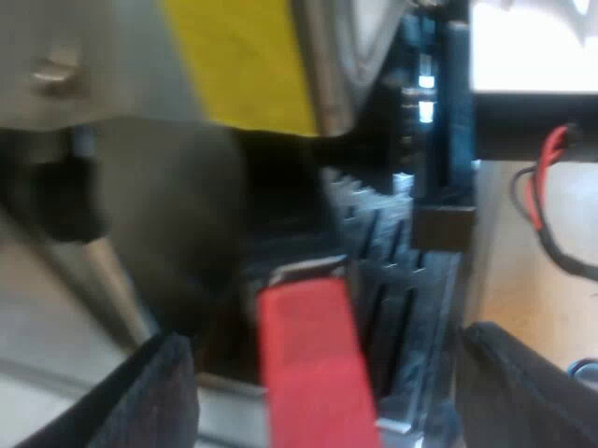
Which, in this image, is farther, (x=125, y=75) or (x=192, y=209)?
(x=192, y=209)

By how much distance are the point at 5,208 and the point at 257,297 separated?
0.11 meters

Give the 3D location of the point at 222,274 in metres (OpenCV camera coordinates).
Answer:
(-0.046, 0.020, 0.310)

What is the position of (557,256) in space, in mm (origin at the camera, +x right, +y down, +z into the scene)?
(158, 11, 361)

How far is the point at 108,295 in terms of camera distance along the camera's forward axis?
227mm

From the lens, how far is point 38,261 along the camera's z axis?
212 mm

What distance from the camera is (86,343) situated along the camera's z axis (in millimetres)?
300

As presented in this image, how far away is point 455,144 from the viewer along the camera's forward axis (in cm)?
15.4

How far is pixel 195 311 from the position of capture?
28.7 cm

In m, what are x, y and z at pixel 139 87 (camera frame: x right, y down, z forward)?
(-0.038, -0.035, 0.131)

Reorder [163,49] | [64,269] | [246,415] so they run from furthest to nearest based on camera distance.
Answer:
[246,415] > [64,269] > [163,49]

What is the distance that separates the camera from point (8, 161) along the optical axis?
17.9cm

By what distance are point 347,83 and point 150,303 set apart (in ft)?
0.54

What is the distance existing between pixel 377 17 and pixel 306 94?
2.5 centimetres

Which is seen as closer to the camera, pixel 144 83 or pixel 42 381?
pixel 144 83

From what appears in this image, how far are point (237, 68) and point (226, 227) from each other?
19.8cm

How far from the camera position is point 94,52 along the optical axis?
12.7cm

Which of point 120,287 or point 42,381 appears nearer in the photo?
point 120,287

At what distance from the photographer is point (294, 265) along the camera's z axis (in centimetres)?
14.4

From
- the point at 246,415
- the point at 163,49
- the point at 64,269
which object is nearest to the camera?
the point at 163,49

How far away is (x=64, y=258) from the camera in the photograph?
20.9cm

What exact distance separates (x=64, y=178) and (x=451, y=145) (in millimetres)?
119

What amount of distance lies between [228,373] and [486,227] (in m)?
0.17
